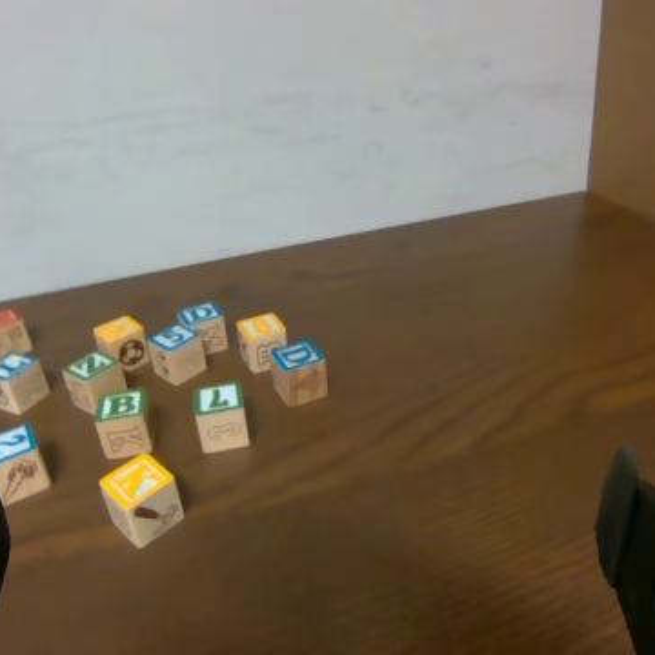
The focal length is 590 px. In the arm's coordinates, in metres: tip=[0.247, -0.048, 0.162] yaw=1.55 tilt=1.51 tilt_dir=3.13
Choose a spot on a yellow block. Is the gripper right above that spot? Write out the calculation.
Yellow block: pixel (142, 475)
Where the gripper would land: below the picture
Gap right in the picture ≈ -0.097 m
Gap up in the picture ≈ 0.169 m
Picture right, in the arm's axes = (cos(yaw), sin(yaw)) = (cos(1.55), sin(1.55)) = (0.021, 1.000)
Picture up, in the arm's axes = (-sin(yaw), cos(yaw)) = (-1.000, 0.021)
Move = gap right · picture right + gap up · picture up = -0.097 · (0.021, 1.000) + 0.169 · (-1.000, 0.021) = (-0.171, -0.093) m
Target = tip + move = (0.247, -0.048) + (-0.171, -0.093) = (0.076, -0.141) m
Distance to move = √((-0.171)² + (-0.093)²) = 0.195 m
Lined up (within 0.02 m)? 0.195 ≥ 0.02, so no
